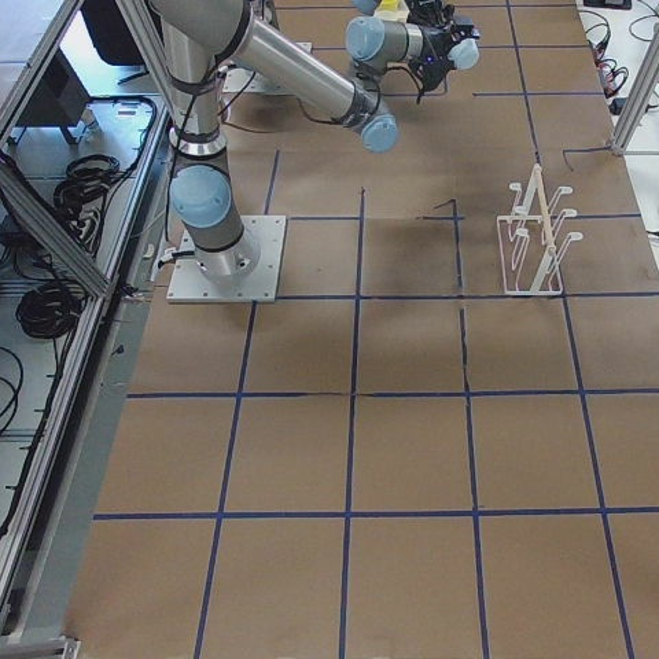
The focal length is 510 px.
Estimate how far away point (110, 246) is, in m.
2.078
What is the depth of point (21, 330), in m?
1.875
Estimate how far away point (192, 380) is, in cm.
108.0
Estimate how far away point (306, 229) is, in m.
1.284
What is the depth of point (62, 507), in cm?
172.1
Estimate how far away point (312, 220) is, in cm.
129.6
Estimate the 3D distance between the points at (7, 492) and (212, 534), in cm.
115.7
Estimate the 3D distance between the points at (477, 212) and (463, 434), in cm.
58.9
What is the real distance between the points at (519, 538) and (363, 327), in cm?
53.7
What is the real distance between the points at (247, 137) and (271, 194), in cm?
23.2
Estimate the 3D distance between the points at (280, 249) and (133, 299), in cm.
123.0
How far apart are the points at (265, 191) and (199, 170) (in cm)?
30.5
